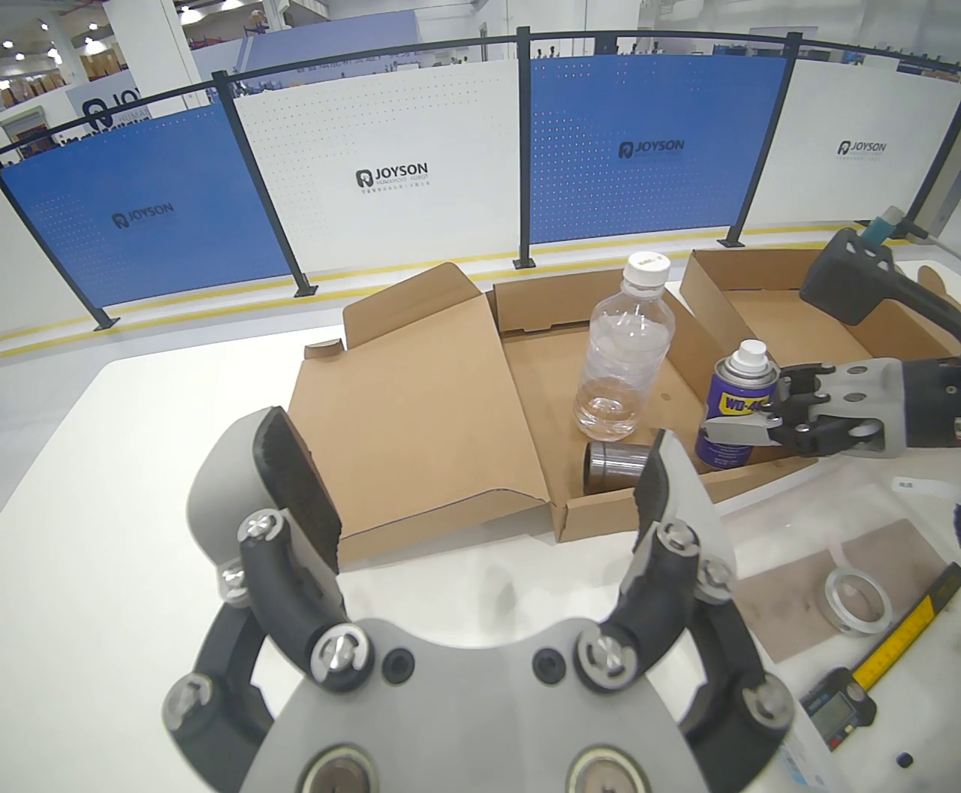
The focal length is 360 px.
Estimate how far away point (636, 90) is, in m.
1.726
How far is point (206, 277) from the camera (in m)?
2.215
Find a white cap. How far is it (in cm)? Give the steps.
Pixel: (648, 272)
Edges: (625, 266), (668, 272)
Size in pixels = sqrt((668 - 625)**2 + (272 - 266)**2) = 43 px
Actual size ~ 2.9 cm
Depth = focal length * actual size / size in pixels = 360 * 2.9 / 43 = 24.3 cm
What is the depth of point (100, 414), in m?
0.470
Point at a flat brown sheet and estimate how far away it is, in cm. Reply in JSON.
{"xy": [853, 554], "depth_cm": 27.4}
